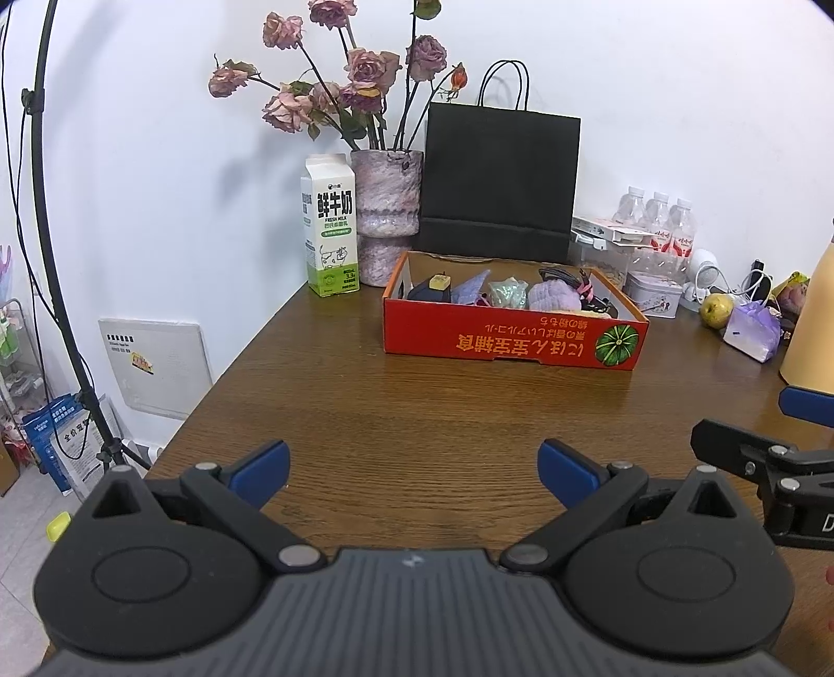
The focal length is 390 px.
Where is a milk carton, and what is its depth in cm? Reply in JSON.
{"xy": [328, 184], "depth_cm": 55.7}
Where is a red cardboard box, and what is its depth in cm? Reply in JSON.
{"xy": [418, 327], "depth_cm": 44.8}
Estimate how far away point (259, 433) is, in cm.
33.6
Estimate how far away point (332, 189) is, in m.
0.564
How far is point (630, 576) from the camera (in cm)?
4.8
